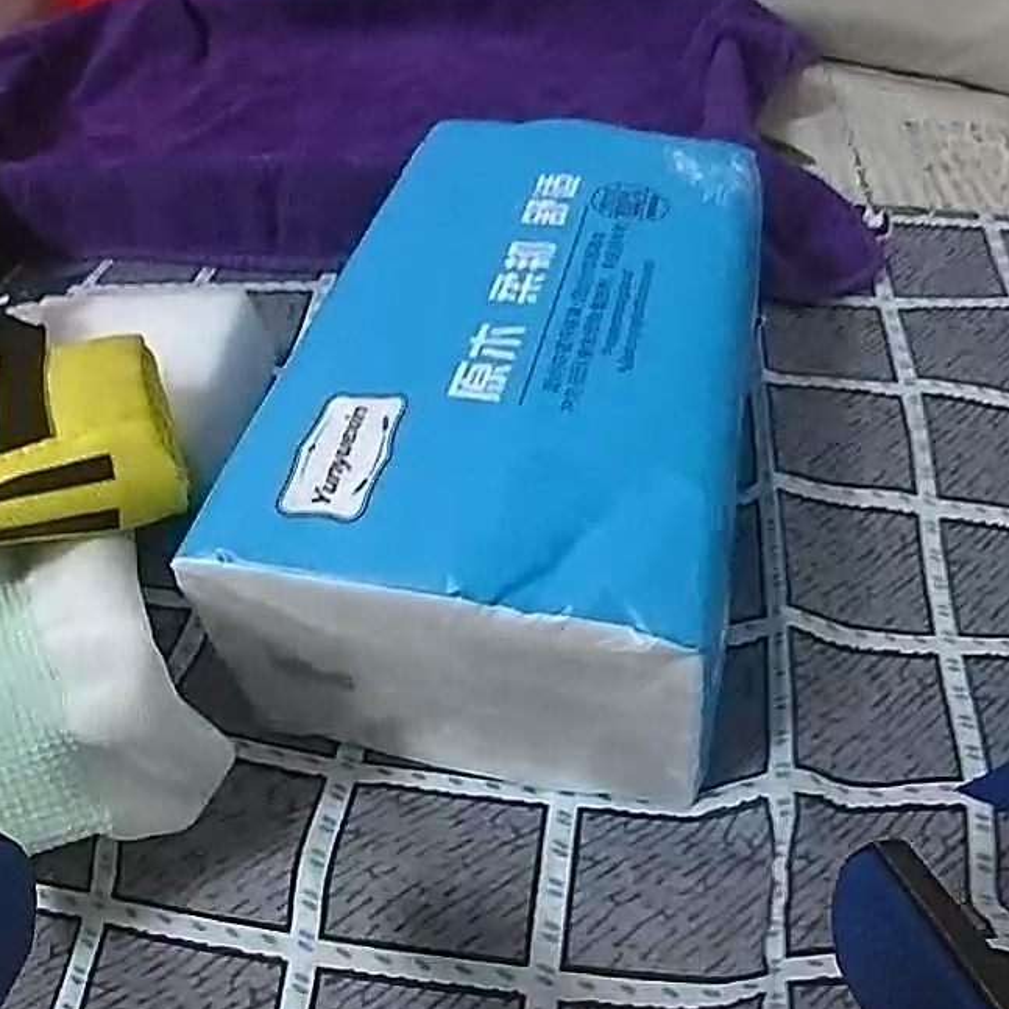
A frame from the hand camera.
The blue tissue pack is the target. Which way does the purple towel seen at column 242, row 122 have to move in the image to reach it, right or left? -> right
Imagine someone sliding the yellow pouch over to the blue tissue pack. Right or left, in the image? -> right
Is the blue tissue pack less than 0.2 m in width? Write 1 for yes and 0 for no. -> 1
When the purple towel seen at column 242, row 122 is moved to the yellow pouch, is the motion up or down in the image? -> down
